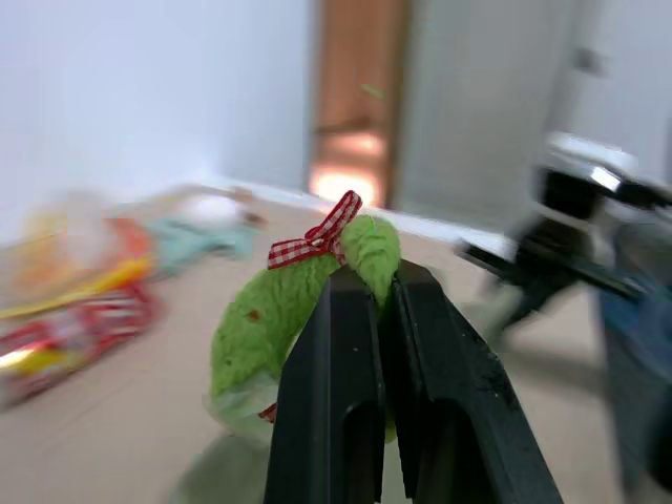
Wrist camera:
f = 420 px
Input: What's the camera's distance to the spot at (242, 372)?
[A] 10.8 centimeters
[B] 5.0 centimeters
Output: A
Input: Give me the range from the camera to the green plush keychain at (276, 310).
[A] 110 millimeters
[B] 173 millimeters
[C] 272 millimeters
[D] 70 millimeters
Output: A
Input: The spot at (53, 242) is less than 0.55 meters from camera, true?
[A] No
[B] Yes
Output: B
